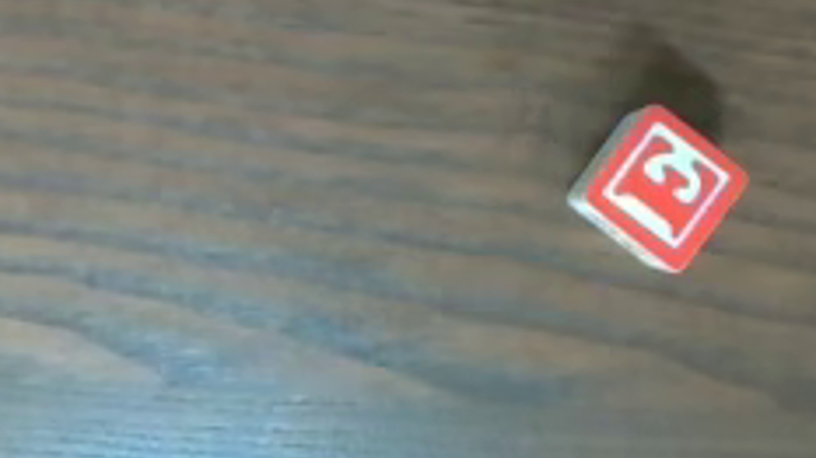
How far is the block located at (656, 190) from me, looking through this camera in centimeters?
27.1 cm.
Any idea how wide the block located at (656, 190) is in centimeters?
3.3 cm.
